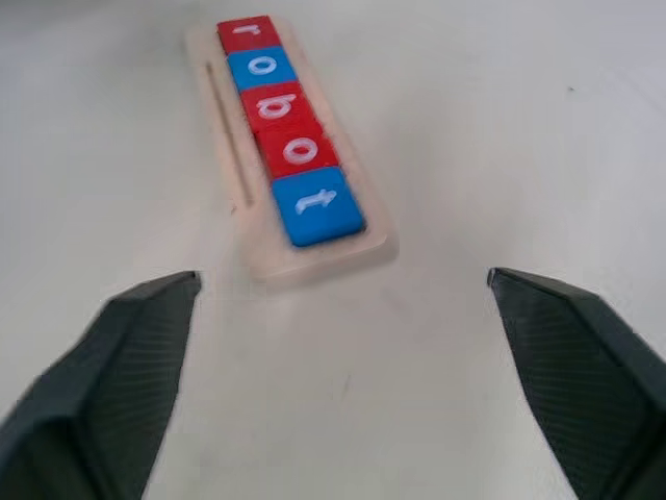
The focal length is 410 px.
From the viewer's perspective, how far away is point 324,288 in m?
0.180

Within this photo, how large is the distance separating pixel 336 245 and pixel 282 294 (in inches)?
1.33

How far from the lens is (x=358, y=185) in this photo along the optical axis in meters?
0.206

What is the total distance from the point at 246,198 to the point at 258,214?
1.2 centimetres

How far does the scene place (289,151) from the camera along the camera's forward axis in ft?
0.667

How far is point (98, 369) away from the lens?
60mm

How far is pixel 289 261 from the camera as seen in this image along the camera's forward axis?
18.6cm

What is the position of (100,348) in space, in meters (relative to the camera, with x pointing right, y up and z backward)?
(-0.035, -0.015, -0.063)

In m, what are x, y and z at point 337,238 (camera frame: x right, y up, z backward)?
(0.005, 0.005, -0.188)

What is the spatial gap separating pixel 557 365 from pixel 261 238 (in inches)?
5.53

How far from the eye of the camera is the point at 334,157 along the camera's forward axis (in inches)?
7.99

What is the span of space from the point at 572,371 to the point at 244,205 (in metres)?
0.161

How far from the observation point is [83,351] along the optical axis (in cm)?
6.3

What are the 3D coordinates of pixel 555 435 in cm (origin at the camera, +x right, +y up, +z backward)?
(4.3, -3.5, -7.7)

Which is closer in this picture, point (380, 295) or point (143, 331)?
point (143, 331)

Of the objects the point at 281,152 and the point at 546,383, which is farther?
the point at 281,152

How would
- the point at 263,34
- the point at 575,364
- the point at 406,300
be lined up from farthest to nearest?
the point at 263,34
the point at 406,300
the point at 575,364

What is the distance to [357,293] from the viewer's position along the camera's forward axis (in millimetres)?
179

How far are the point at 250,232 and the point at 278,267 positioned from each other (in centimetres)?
2.3

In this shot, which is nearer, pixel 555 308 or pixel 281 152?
pixel 555 308

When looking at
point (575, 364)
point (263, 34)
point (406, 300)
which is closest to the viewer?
point (575, 364)

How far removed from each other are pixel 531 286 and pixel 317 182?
0.414ft

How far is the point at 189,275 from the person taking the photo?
0.335ft
